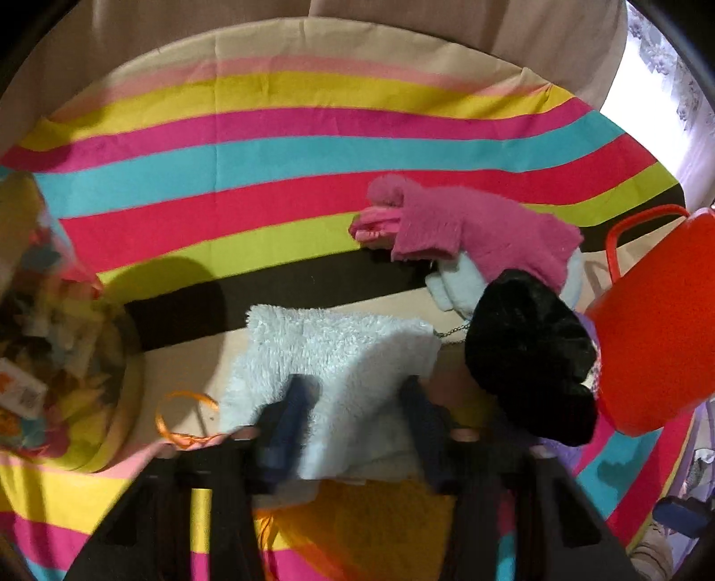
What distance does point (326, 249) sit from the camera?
0.199 m

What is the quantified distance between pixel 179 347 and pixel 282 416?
106 mm

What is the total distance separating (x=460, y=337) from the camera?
0.165 metres

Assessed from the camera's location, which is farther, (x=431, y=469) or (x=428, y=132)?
(x=428, y=132)

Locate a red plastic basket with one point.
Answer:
(657,322)

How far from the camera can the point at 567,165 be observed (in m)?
0.295

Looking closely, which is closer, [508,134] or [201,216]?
[201,216]

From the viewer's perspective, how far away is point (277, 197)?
0.229 meters

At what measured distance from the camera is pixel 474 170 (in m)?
0.296

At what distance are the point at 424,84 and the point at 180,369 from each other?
1.355 feet

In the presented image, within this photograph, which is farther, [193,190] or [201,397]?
[193,190]

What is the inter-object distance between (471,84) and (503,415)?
0.430 meters

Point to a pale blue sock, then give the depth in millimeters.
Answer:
[452, 286], 155 millimeters

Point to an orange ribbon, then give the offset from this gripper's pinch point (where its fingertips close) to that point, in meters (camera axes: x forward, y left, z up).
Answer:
(183, 420), offset (-0.007, 0.096, -0.029)

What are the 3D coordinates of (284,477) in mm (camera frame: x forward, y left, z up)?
(67, 20, -49)

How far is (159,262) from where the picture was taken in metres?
0.182

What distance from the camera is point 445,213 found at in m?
0.138

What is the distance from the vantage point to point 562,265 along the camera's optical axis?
124 mm

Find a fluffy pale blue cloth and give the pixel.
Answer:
[339, 352]

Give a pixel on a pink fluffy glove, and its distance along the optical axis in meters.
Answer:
(469,228), 0.137 meters

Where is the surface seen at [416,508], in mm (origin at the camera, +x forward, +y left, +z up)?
(96, -27, -89)

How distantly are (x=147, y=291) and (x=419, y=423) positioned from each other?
20.4 cm
